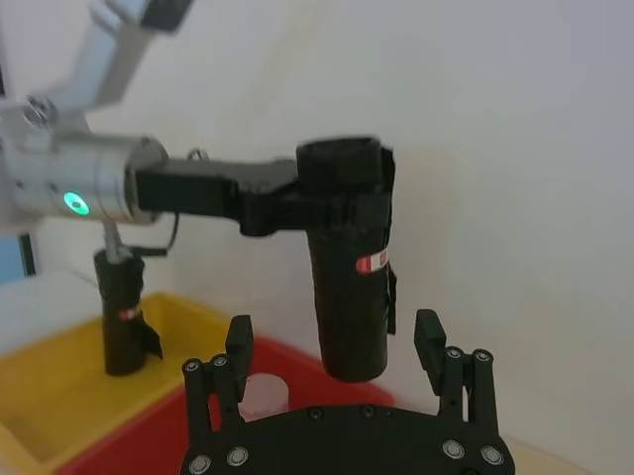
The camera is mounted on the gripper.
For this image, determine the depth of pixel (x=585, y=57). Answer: ~25.0 cm.
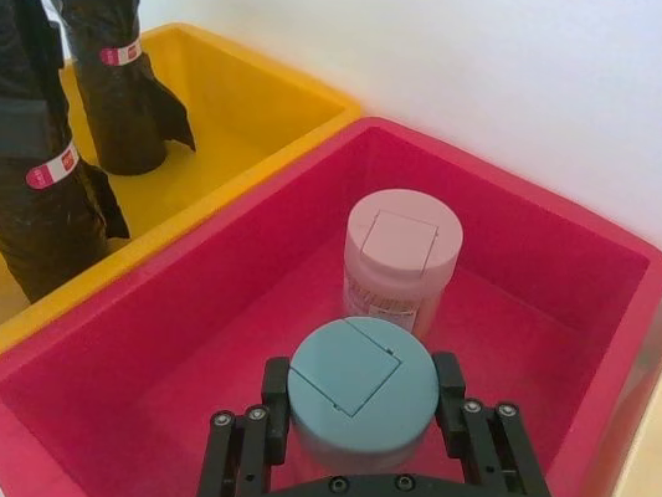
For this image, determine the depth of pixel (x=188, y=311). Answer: ~23.0 cm.
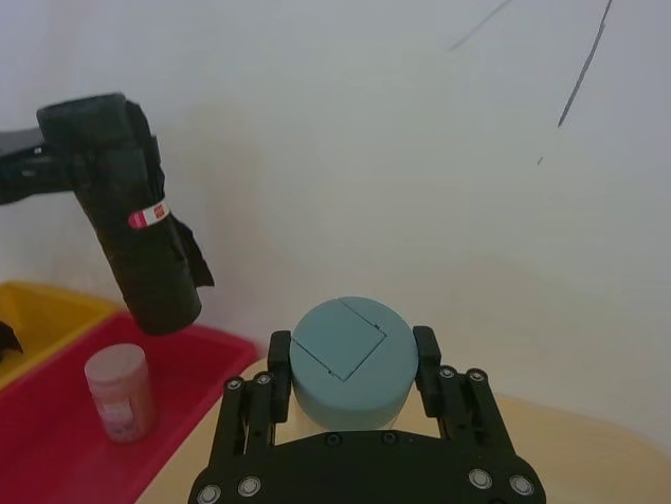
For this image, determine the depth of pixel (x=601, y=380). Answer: ~31.3 cm.
